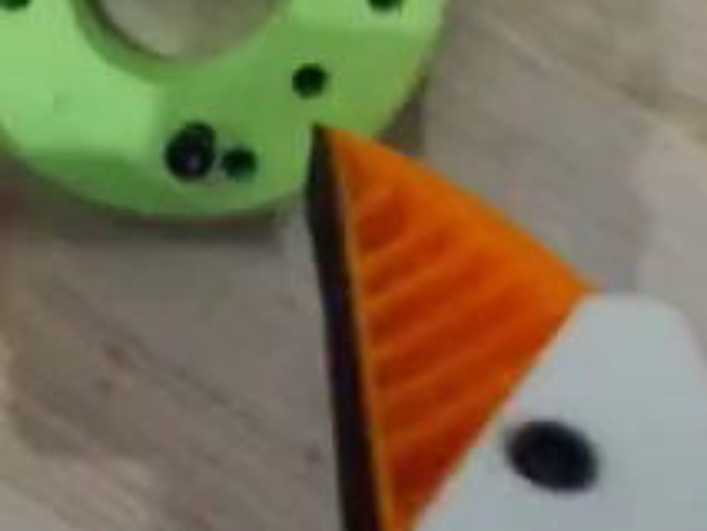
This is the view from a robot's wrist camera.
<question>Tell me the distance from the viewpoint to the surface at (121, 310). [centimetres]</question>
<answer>Its depth is about 24.3 centimetres.</answer>
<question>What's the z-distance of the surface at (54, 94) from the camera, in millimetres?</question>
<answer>Roughly 207 millimetres.</answer>
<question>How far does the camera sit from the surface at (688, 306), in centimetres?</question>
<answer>It's 25.6 centimetres away.</answer>
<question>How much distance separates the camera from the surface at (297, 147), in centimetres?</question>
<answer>Depth: 21.4 centimetres.</answer>
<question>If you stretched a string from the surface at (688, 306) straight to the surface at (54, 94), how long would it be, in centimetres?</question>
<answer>Straight line: 13.1 centimetres.</answer>
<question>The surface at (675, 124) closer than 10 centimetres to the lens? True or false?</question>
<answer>false</answer>
